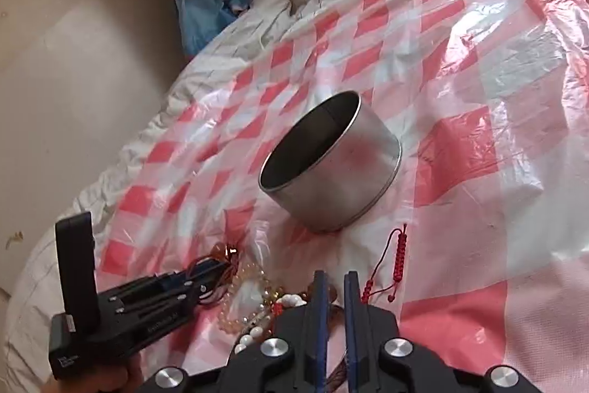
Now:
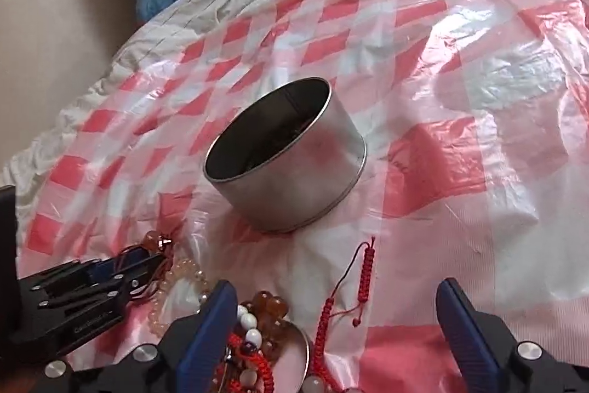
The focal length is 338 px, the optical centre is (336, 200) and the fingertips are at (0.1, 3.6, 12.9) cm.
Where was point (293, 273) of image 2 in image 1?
[341, 265]
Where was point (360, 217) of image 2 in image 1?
[395, 209]
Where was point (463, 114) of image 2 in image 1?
[479, 105]
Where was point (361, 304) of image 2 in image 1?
[396, 283]
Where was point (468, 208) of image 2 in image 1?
[482, 188]
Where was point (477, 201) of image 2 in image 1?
[490, 181]
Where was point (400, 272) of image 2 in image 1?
[428, 252]
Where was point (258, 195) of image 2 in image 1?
[309, 201]
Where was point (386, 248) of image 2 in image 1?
[417, 233]
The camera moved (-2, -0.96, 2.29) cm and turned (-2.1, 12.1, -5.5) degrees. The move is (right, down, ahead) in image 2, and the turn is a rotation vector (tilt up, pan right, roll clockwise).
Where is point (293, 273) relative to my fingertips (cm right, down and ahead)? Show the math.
In image 1: (341, 265)
Lens distortion: small
With the camera's turn undone = (341, 265) rotated by (2.1, -12.1, 5.5) degrees = (263, 250)
Parallax in x = 263 - 293 = -30 px
Pixels from centre = 263 - 336 = -73 px
Depth = (focal length × move right - pixels from centre × move ahead) / parallax = (338 × (-2) - (-73) × 2.29) / (-30) = (-676 - (-167.17)) / (-30) = -508.83 / (-30) = 17.0 cm
Right of the camera = (x - centre x) × depth / focal length = (293 - 336) × 17.0 / 338 = -2.2 cm
Down from the camera = (y - centre y) × depth / focal length = (273 - 200) × 17.0 / 338 = 3.7 cm
Offset = (right, down, depth) - fingertips = (-2.2, 3.7, 17.0) - (0.1, 3.6, 12.9) = (-2.3, 0.1, 4.1) cm
Is that point where the fingertips would close? no
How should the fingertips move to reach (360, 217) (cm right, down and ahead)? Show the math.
In image 1: (395, 209)
Lens distortion: small
With the camera's turn undone = (395, 209) rotated by (2.1, -12.1, 5.5) degrees = (323, 199)
Parallax in x = 323 - 360 = -37 px
Pixels from centre = 323 - 336 = -13 px
Depth = (focal length × move right - pixels from centre × move ahead) / parallax = (338 × (-2) - (-13) × 2.29) / (-37) = (-676 - (-29.77)) / (-37) = -646.23 / (-37) = 17.5 cm
Right of the camera = (x - centre x) × depth / focal length = (360 - 336) × 17.5 / 338 = 1.2 cm
Down from the camera = (y - centre y) × depth / focal length = (217 - 200) × 17.5 / 338 = 0.9 cm
Offset = (right, down, depth) - fingertips = (1.2, 0.9, 17.5) - (0.1, 3.6, 12.9) = (1.1, -2.7, 4.6) cm
Is that point where the fingertips would close? no
